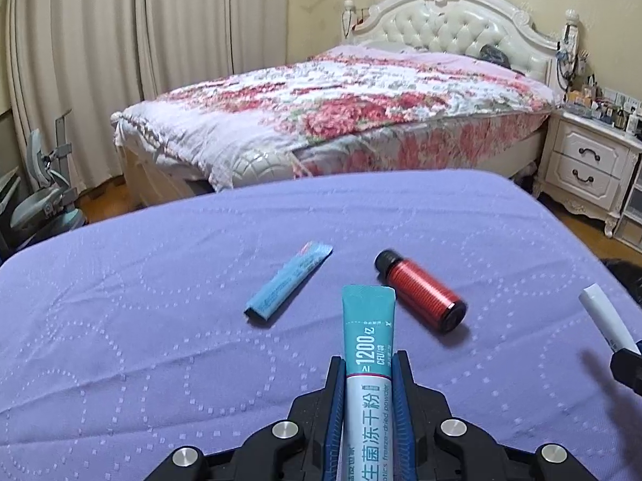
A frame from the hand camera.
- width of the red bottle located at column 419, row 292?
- about 26 mm
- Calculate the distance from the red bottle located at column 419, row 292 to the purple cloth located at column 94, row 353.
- about 233 mm
